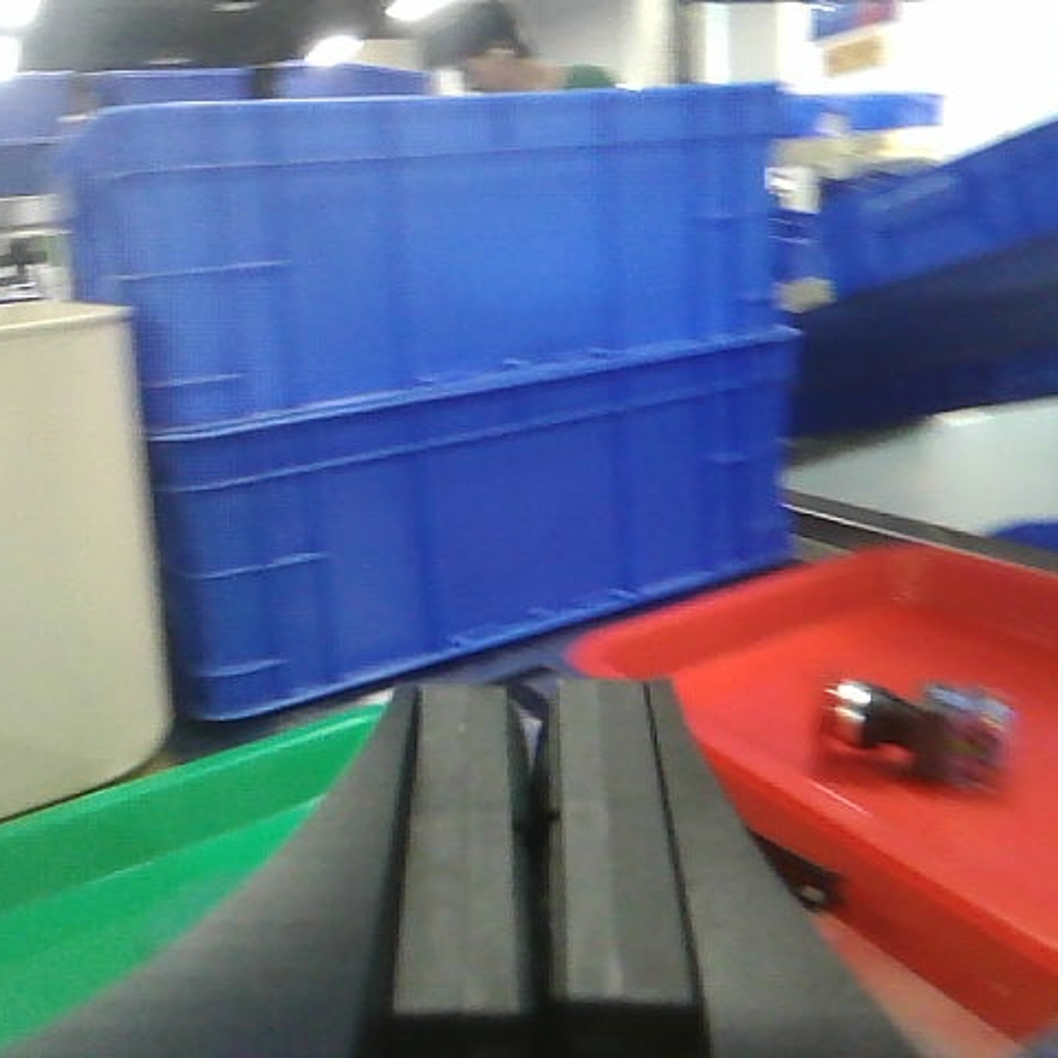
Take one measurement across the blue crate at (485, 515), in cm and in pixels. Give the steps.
Physical size ≈ 16.2 cm
Edge pixels: (461, 383), (508, 639)
Size in pixels = √((508 − 461)² + (639 − 383)²) = 260 px
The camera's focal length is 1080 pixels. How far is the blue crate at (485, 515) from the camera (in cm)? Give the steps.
Depth = focal length × physical size / size in pixels = 1080 × 16.2 / 260 = 67.3 cm
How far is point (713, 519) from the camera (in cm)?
72.7
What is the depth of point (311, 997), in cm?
6.6
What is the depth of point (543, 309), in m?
0.643
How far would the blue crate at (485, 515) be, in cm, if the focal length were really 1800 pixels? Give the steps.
Depth = focal length × physical size / size in pixels = 1800 × 16.2 / 260 = 112.2 cm
